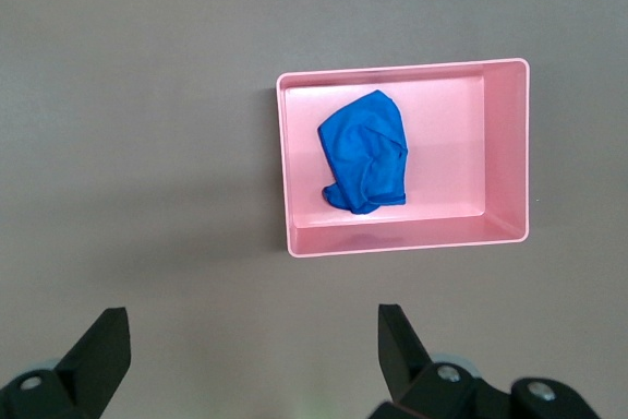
- Compared with 70 millimeters, is the cloth @ 362,136 wider? Reply YES or NO.
- YES
- The pink bin @ 465,109 is the target. Which way does the cloth @ 362,136 have to move in the image to reach it, right or left?
- Right
